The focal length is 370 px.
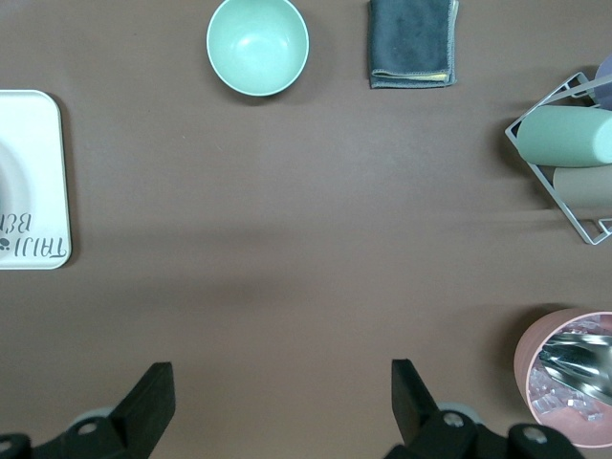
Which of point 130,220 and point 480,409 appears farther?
point 480,409

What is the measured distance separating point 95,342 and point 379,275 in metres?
0.468

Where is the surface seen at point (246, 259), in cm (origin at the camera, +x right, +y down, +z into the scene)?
(-9.6, 4.4, 57.5)

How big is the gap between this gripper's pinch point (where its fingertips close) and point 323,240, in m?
0.411

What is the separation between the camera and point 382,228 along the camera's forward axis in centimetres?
56.8

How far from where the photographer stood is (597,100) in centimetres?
52.6

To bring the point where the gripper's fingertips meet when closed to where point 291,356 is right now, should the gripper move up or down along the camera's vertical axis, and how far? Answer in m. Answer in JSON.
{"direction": "down", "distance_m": 0.142}

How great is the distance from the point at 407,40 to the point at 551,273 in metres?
0.417

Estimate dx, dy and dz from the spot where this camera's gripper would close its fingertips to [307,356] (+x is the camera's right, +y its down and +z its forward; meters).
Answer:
(0.009, 0.141, 0.430)

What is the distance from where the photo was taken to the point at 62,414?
1.992 feet

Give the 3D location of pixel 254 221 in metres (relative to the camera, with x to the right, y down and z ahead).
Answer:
(-0.082, -0.015, 0.567)

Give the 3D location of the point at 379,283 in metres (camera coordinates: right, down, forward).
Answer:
(0.111, 0.082, 0.579)

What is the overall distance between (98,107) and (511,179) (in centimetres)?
62.9

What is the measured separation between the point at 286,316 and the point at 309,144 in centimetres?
26.9

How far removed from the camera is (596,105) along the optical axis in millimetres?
524

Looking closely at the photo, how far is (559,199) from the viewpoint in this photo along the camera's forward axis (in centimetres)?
55.2

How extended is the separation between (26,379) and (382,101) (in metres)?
0.718

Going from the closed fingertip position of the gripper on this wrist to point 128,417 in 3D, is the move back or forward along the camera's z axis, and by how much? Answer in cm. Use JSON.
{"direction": "back", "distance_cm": 5.1}

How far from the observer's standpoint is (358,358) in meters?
0.594

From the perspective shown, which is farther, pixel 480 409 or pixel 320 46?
pixel 480 409

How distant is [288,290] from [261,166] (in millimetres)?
195

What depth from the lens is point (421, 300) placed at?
0.582m

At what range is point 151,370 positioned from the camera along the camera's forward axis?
5.52 inches

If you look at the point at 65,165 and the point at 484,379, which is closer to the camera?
the point at 65,165

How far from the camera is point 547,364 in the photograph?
1.767 feet
